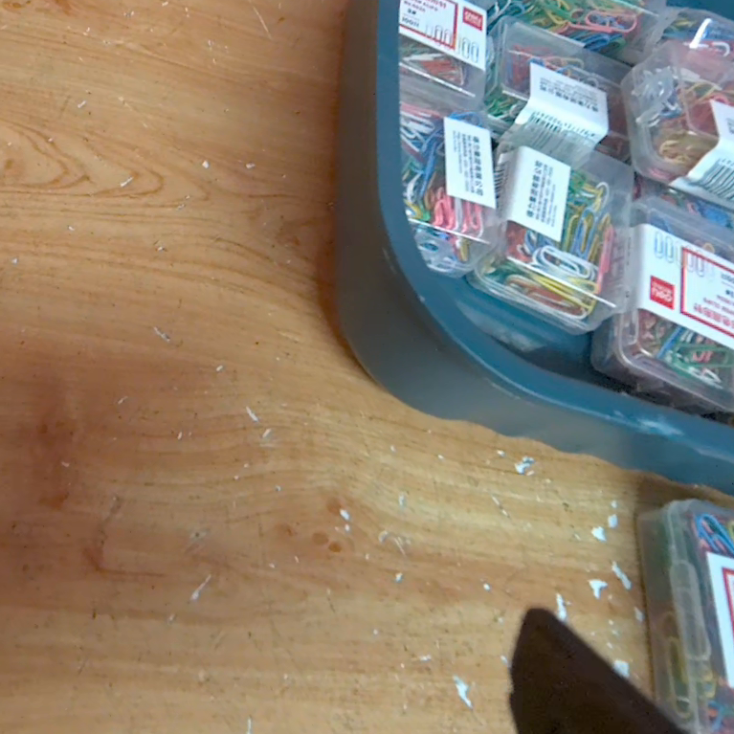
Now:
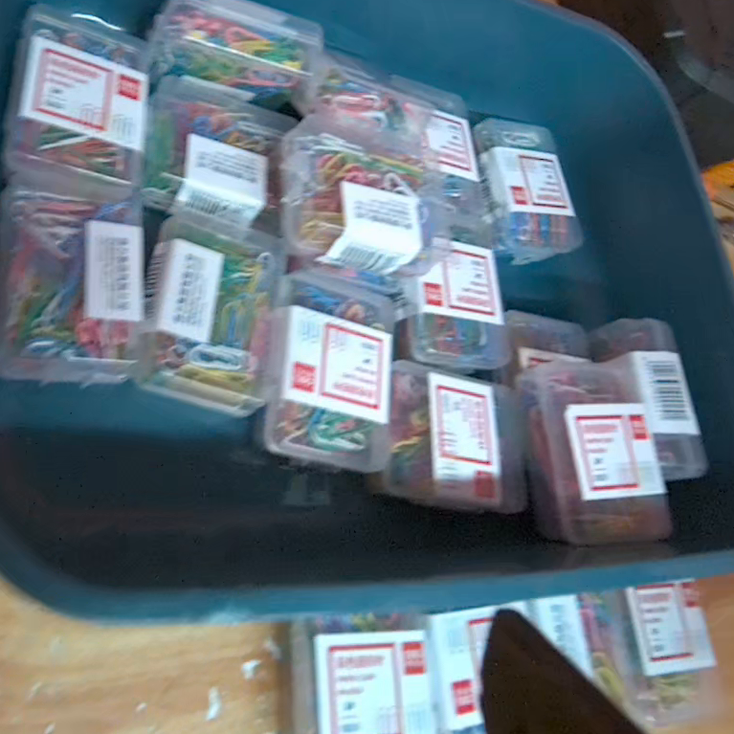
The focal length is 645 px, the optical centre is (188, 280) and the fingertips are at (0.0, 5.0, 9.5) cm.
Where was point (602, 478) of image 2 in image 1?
out of view
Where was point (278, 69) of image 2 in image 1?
[621, 10]
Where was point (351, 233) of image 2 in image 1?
[722, 148]
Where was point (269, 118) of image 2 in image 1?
[601, 64]
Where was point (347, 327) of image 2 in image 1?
[706, 256]
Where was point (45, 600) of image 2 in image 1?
[487, 373]
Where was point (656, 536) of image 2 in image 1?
out of view
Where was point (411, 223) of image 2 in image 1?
out of view
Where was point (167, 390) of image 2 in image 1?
[506, 290]
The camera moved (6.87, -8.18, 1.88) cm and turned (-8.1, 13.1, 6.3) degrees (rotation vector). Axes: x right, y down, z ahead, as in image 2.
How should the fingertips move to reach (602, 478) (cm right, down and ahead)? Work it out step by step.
Same point in image 1: out of view, so can't triangulate
Depth by eye ≈ 25.8 cm
Right of the camera ≈ 16.6 cm
Down from the camera ≈ 7.4 cm
From the fingertips = (right, down, depth) - fingertips = (16.6, 7.4, 25.8) - (0.0, 5.0, 9.5) = (16.6, 2.4, 16.3) cm
Between the fingers? no
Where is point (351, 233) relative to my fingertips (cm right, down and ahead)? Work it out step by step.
Same point in image 1: (722, 148)
Lens distortion: small
Corrected for the turn = (722, 148) rotated by (8.1, -13.1, -6.3) degrees = (506, 30)
Disparity in y = 30 - 233 = -203 px
Pixels from centre = 30 - 280 = -250 px
Depth = (focal length × move down - pixels from centre × move ahead) / disparity = (645 × (-8.18) - (-250) × 1.88) / (-203) = (-5276.1 - (-470)) / (-203) = -4806.1 / (-203) = 23.7 cm
Right of the camera = (x - centre x) × depth / focal length = (351 - 188) × 23.7 / 645 = 6.0 cm
Down from the camera = (y - centre y) × depth / focal length = (233 - 280) × 23.7 / 645 = -1.7 cm
From the fingertips = (right, down, depth) - fingertips = (6.0, -1.7, 23.7) - (0.0, 5.0, 9.5) = (6.0, -6.7, 14.2) cm
Between the fingers? no
